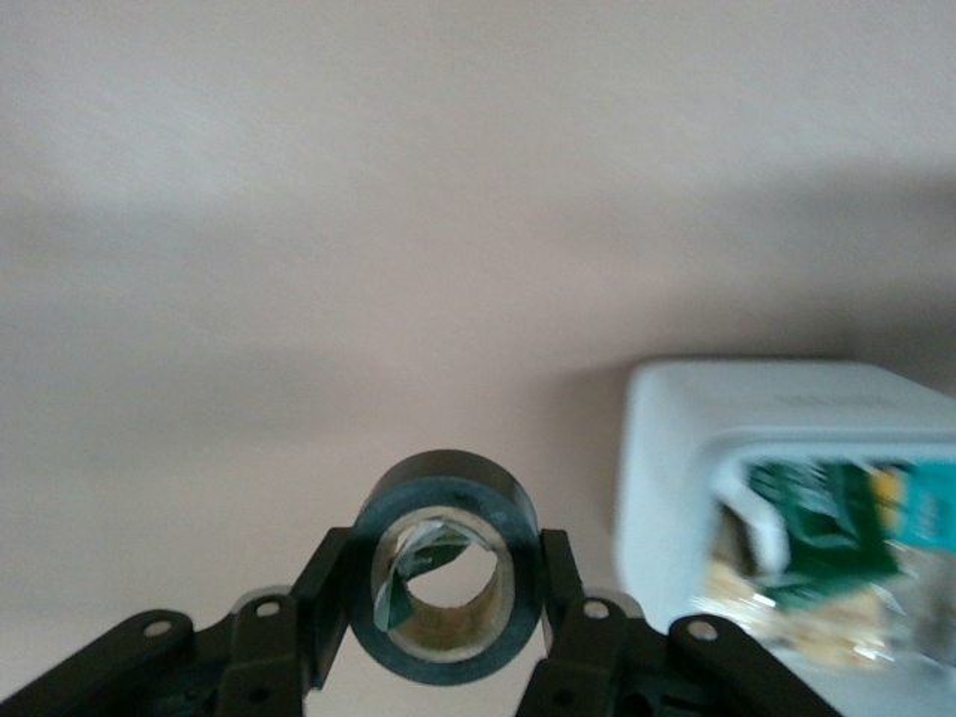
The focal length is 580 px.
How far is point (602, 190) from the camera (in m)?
0.297
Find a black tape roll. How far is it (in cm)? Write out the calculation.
Position in the image: (445, 646)
Edge pixels: (444, 450), (444, 683)
Span in pixels = 683 − 450 = 233 px
Physical span ≈ 5.6 cm
Distance = focal length × physical span ÷ span in pixels = 580 × 5.6 ÷ 233 = 13.9 cm
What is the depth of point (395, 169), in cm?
29.4
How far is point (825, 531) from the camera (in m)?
0.227
